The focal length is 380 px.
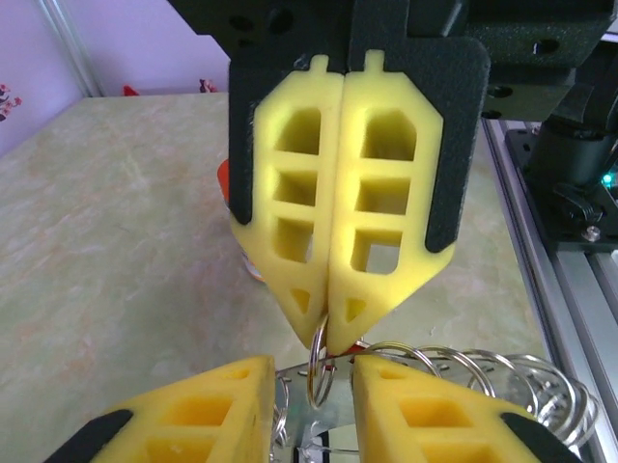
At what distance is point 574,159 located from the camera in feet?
1.12

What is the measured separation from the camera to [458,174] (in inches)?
2.85

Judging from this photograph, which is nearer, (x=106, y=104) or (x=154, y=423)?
(x=154, y=423)

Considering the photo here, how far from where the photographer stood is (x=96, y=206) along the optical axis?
17.97 inches

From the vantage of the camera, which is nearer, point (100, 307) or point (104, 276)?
point (100, 307)

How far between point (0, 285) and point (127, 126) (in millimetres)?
331

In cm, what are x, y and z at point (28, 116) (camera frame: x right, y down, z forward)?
(-48.5, -19.9, 64.9)

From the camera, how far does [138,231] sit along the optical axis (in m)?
0.41

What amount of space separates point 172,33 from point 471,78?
747 millimetres

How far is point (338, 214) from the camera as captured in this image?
0.266ft

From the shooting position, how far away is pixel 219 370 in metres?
0.08

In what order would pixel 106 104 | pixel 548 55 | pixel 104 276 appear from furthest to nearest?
pixel 106 104, pixel 104 276, pixel 548 55

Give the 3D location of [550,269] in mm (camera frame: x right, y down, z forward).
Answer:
(206, 33, 320)

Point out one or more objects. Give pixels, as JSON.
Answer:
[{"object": "thin grey wire", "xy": [382, 354]}]

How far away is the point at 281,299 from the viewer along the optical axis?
9.0 cm

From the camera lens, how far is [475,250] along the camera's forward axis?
33.9 cm

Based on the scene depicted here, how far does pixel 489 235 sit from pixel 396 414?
326mm

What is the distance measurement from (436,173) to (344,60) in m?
0.03
